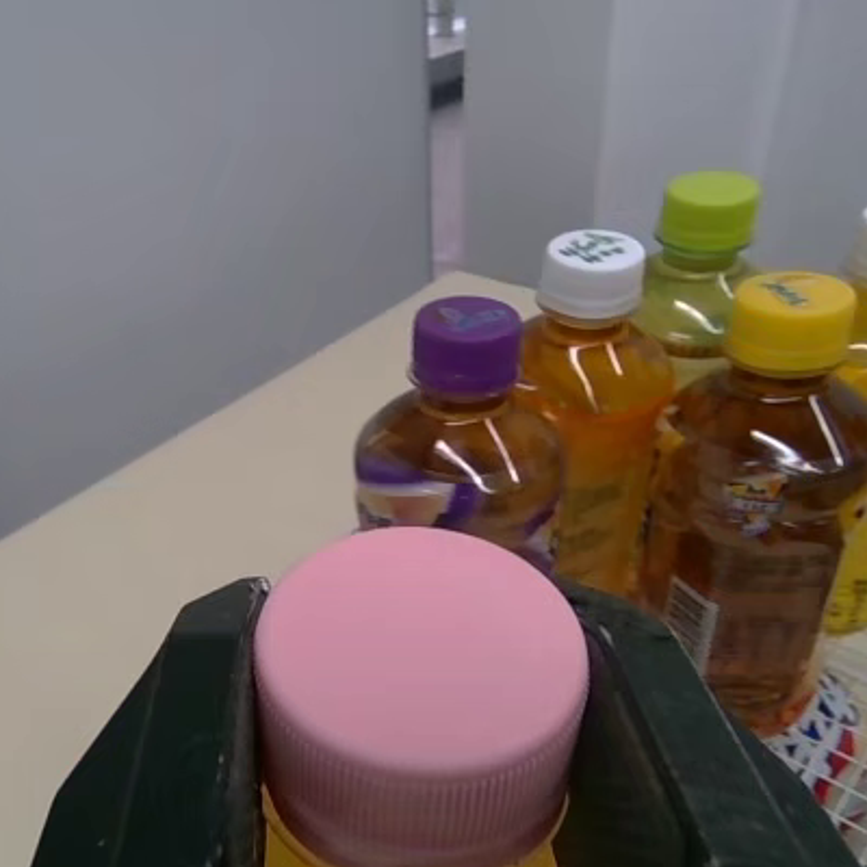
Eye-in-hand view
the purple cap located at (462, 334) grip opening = 28 mm.
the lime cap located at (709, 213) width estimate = 30 mm.
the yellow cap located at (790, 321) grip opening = 29 mm.
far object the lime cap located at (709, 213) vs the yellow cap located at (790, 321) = The lime cap.
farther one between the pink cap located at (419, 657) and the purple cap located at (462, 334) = The purple cap.
